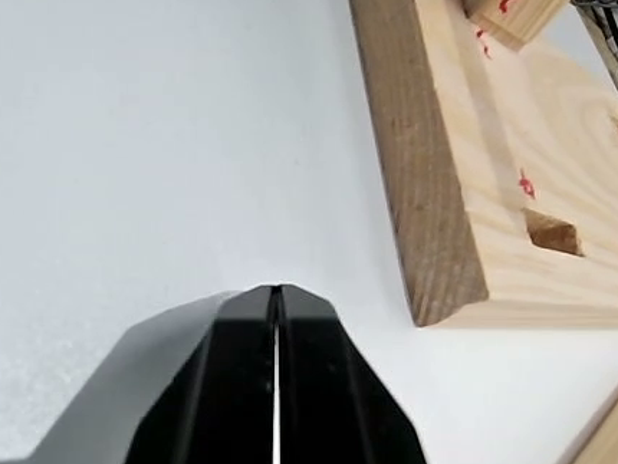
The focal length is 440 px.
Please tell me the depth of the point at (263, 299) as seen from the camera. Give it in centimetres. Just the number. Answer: 9.2
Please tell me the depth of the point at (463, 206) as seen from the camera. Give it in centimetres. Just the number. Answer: 13.1
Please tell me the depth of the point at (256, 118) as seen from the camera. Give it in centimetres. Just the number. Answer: 13.5
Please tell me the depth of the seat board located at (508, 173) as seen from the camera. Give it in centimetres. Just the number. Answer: 15.5
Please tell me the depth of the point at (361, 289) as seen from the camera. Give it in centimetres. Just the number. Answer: 13.4
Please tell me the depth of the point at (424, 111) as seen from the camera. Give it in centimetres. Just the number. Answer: 15.0
